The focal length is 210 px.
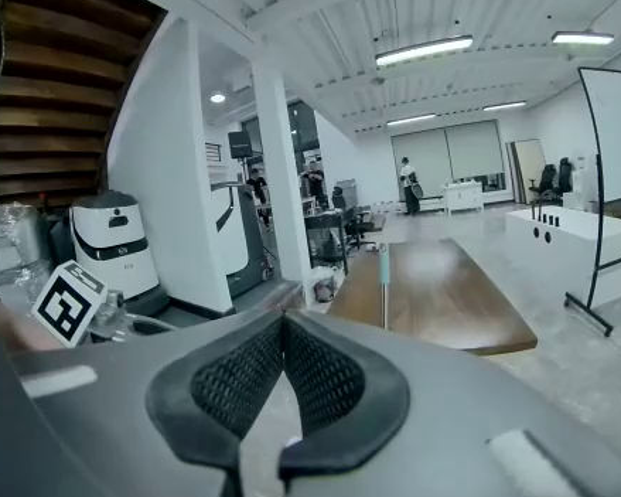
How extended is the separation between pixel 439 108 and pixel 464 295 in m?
5.021

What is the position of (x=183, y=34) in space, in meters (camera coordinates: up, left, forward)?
(1.578, 0.947, 0.930)

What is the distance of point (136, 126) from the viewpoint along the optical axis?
1.347m

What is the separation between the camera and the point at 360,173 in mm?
5412

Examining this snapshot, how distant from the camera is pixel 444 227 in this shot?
4.187 m

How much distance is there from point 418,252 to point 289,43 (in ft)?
8.184

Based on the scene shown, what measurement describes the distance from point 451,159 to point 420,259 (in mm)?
5181

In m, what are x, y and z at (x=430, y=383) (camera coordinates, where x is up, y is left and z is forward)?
(-0.047, -0.041, 0.066)

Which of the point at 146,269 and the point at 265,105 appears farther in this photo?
the point at 265,105

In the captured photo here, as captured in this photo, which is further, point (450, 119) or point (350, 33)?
point (450, 119)

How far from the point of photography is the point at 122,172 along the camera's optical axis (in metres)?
1.592

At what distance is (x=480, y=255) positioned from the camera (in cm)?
256.7

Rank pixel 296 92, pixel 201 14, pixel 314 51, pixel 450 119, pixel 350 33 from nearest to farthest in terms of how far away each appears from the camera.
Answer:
pixel 201 14 < pixel 350 33 < pixel 314 51 < pixel 296 92 < pixel 450 119

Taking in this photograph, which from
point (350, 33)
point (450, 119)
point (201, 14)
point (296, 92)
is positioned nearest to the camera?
point (201, 14)

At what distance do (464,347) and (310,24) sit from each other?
2.683m

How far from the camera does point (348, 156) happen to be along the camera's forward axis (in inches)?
210.93

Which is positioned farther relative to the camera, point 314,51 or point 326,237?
point 326,237

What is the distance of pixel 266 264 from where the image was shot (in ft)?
7.301

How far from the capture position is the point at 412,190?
17.005ft

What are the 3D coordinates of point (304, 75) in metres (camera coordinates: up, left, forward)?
(2.461, 0.028, 2.450)

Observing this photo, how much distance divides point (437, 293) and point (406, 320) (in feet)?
0.643

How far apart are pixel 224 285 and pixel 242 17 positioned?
2.301m

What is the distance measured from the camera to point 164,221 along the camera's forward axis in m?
1.452
